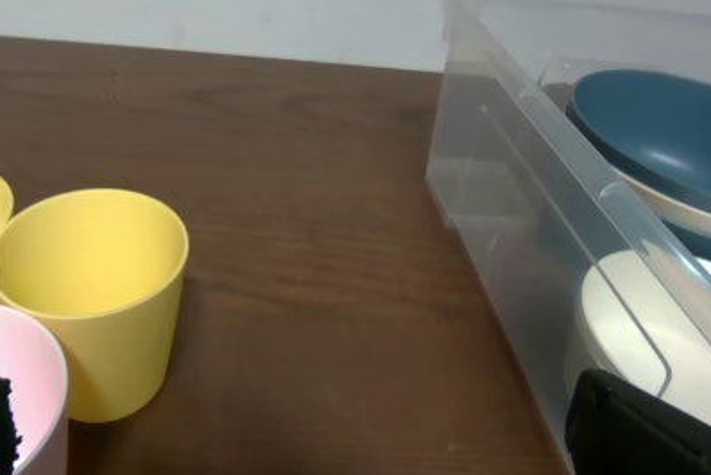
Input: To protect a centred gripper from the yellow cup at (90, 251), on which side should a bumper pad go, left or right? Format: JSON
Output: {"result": "left"}
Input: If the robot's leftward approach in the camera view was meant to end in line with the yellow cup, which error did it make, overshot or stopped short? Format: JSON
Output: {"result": "stopped short"}
